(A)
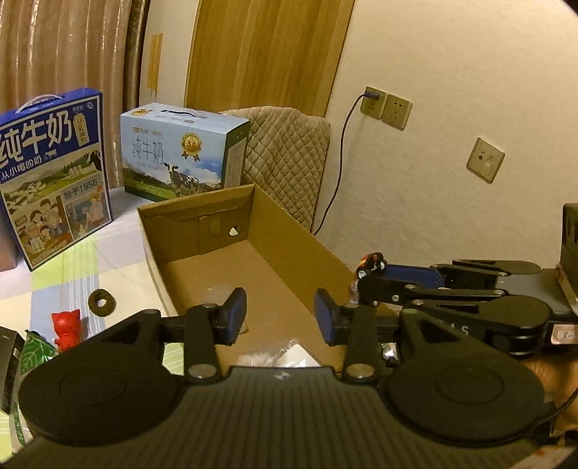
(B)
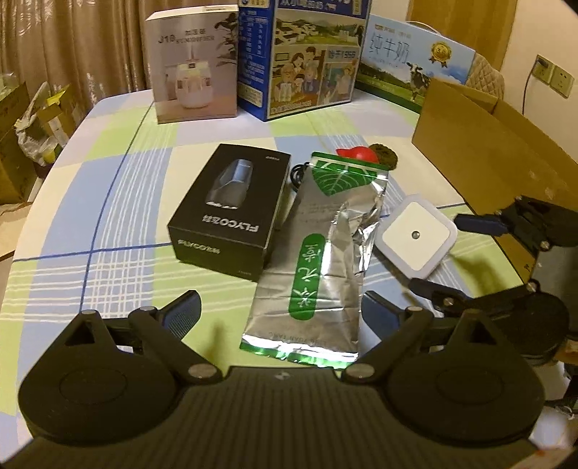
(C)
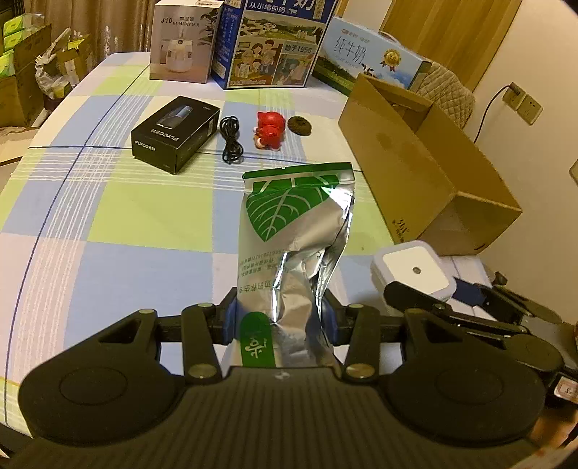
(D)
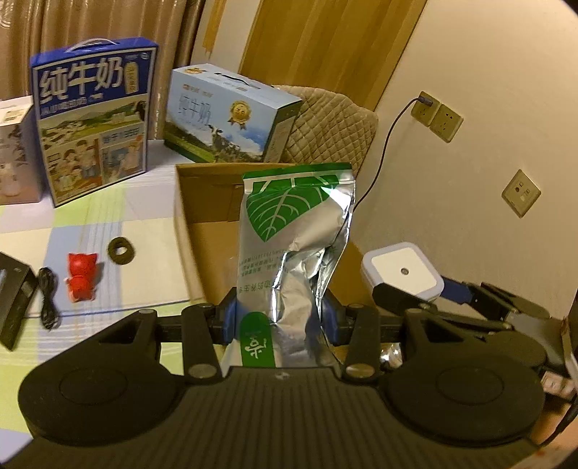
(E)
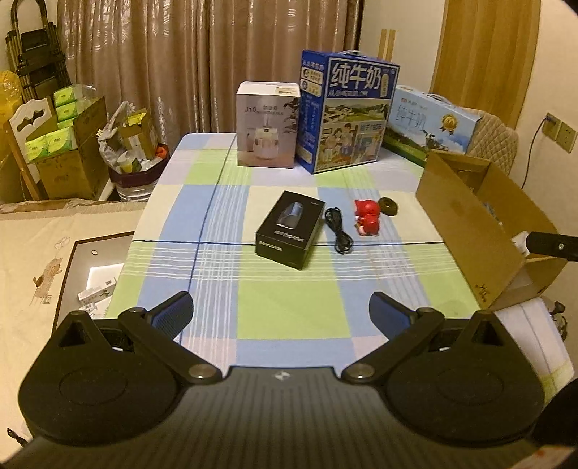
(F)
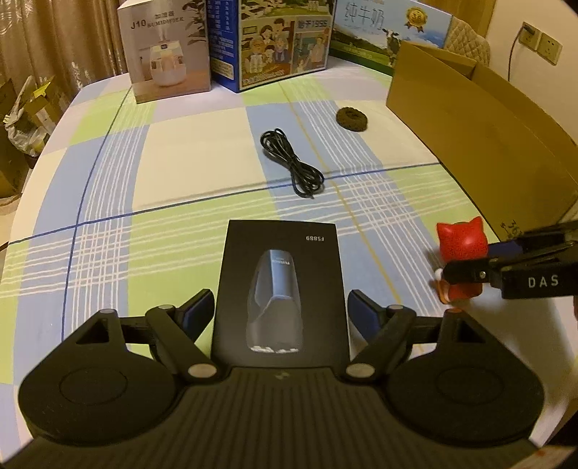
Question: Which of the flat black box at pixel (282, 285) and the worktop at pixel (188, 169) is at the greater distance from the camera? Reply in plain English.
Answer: The worktop is farther.

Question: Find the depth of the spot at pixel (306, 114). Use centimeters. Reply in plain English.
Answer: Roughly 36 cm.

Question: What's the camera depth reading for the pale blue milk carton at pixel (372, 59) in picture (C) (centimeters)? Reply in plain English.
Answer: Estimated at 55 cm.

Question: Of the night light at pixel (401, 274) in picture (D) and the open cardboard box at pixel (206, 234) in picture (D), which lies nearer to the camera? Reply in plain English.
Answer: The night light is nearer the lens.

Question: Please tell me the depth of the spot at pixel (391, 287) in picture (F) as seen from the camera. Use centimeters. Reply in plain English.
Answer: Around 21 cm.

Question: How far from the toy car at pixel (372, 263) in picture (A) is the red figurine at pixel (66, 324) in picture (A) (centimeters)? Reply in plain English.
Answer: Somewhere around 39 cm.

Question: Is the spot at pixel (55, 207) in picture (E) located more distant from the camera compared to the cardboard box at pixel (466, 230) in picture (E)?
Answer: yes

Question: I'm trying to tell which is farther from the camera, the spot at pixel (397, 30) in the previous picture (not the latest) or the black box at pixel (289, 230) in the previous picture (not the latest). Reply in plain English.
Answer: The spot at pixel (397, 30) in the previous picture (not the latest) is farther.

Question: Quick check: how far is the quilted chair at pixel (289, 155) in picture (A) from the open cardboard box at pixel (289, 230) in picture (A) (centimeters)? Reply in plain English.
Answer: approx 46 cm

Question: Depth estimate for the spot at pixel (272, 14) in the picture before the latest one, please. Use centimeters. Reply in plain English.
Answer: 113 cm or so.

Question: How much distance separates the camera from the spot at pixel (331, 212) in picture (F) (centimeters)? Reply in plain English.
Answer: Roughly 26 cm from the viewpoint.

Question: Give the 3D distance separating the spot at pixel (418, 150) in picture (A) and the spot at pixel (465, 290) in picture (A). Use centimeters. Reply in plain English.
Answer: About 64 cm, straight-line.

